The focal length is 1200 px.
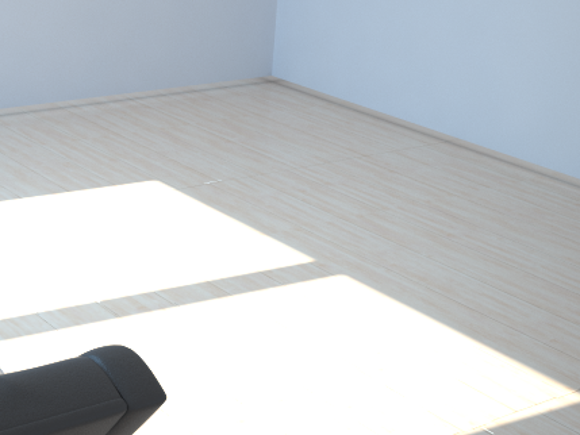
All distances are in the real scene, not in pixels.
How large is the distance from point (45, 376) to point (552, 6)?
493cm

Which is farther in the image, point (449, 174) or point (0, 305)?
point (449, 174)

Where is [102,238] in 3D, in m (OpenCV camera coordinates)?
(-0.82, 0.09, 5.17)

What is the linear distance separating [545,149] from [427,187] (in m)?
0.75

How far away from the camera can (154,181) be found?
5963mm

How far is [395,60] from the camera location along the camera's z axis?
7.26 m

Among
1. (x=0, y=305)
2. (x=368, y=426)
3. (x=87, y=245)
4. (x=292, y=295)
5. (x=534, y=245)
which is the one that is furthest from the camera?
(x=534, y=245)

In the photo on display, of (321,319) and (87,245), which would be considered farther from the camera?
(87,245)

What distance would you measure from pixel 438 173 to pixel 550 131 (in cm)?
62

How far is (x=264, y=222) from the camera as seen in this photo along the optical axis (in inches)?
218

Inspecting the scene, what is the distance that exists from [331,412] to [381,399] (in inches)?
8.1

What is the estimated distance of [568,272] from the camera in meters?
5.23

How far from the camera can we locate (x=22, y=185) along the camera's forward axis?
18.9 ft

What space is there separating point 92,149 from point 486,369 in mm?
2891

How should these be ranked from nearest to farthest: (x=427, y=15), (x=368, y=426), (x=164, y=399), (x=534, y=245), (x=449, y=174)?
1. (x=164, y=399)
2. (x=368, y=426)
3. (x=534, y=245)
4. (x=449, y=174)
5. (x=427, y=15)

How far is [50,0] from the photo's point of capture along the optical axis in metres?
6.90

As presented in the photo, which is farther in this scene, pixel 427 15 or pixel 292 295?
pixel 427 15

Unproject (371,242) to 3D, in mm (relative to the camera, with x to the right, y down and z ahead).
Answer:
(353, 111, 5382)

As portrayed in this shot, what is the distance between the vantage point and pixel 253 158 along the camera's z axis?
21.2 feet

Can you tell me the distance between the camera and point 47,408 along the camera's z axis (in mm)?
1887

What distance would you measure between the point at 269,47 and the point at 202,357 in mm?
4243

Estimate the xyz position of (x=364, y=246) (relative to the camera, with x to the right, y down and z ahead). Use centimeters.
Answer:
(32, 13, 533)

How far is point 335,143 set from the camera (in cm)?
685
